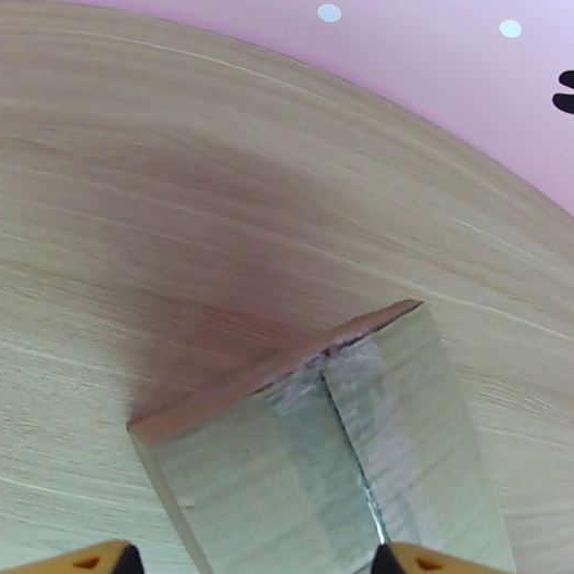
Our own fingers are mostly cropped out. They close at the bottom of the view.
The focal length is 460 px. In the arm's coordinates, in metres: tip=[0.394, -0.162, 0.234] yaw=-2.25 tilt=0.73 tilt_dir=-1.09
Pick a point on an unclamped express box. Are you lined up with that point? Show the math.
Unclamped express box: at (323, 446)
Going straight down, the gripper lands at: (200, 513)
Gap right in the picture ≈ 0.045 m
Gap up in the picture ≈ 0.022 m
Picture right, in the arm's axes = (cos(yaw), sin(yaw)) = (cos(-2.25), sin(-2.25)) = (-0.628, -0.778)
Picture up, in the arm's axes = (-sin(yaw), cos(yaw)) = (0.778, -0.628)
Move = gap right · picture right + gap up · picture up = 0.045 · (-0.628, -0.778) + 0.022 · (0.778, -0.628) = (-0.011, -0.049) m
New position = tip + move = (0.394, -0.162) + (-0.011, -0.049) = (0.383, -0.211) m
Distance to move = √((-0.011)² + (-0.049)²) = 0.050 m
Lined up (within 0.02 m)? 0.050 ≥ 0.02, so no
